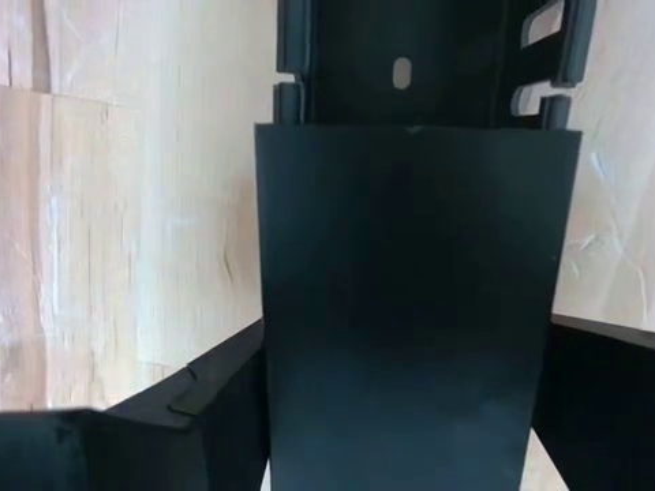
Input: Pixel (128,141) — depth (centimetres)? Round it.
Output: 12 centimetres.
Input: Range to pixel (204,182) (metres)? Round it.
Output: 0.12 metres.
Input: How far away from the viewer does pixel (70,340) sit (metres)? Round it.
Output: 0.14 metres.
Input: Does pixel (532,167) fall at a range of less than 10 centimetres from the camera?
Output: Yes.
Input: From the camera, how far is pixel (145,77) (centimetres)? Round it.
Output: 12 centimetres.
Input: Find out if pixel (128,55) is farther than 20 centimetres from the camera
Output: No.
